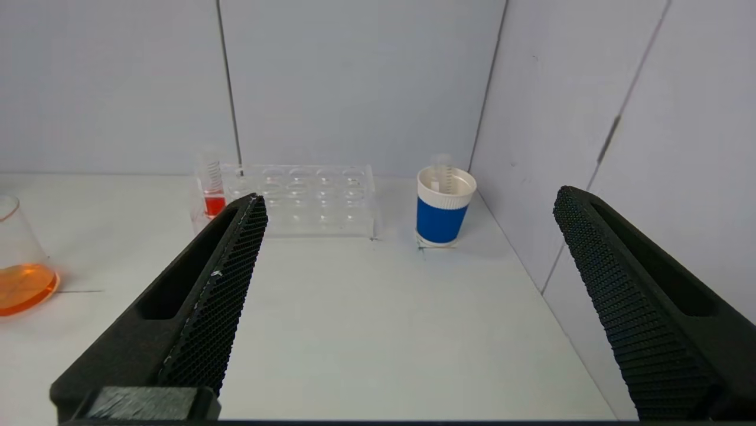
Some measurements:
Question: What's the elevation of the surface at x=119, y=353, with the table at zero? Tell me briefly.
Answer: The surface at x=119, y=353 is 26.8 centimeters above the table.

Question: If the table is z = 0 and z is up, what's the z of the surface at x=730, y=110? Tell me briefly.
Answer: Measured up from the table, the surface at x=730, y=110 is at 26.2 centimeters.

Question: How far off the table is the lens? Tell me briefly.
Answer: The camera is 33.1 centimeters above the table.

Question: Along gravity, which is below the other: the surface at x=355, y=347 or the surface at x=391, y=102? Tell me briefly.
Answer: The one that's lower is the surface at x=355, y=347.

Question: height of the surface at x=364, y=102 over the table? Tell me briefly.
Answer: Measured up from the table, the surface at x=364, y=102 is at 13.1 centimeters.

